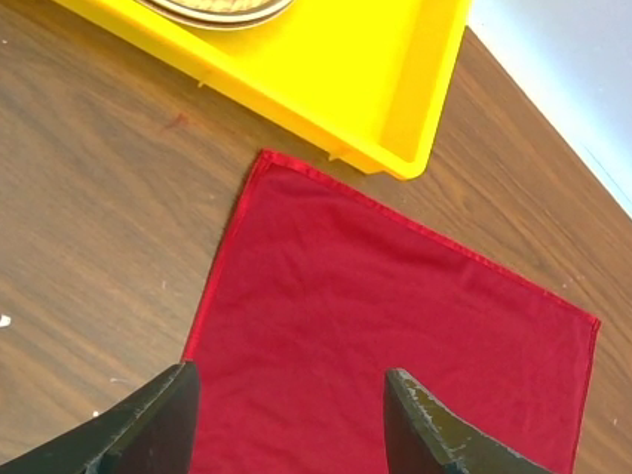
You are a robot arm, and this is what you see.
Q: How far does the spot at (269,86) lie from the point of view of this shot in mm?
A: 425
Q: Is the separation between the spot at (334,59) and the camera under 300 millimetres? Return a boolean.
A: false
Q: The spot at (396,259) and the spot at (540,227): which one is nearer to the camera?
A: spot at (396,259)
